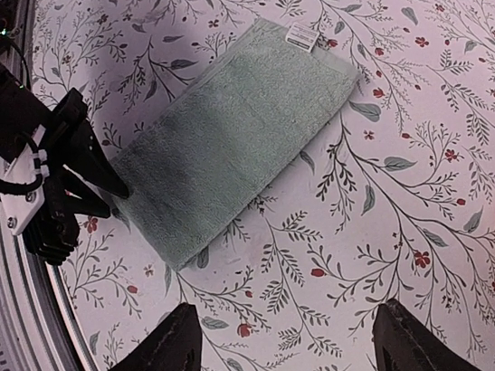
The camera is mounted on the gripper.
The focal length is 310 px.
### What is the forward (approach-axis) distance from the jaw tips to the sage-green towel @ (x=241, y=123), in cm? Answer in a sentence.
The axial distance from the jaws to the sage-green towel @ (x=241, y=123) is 21.6 cm.

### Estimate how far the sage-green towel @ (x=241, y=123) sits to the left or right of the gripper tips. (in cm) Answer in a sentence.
The side offset from the fingertips to the sage-green towel @ (x=241, y=123) works out to 4.1 cm to the left.

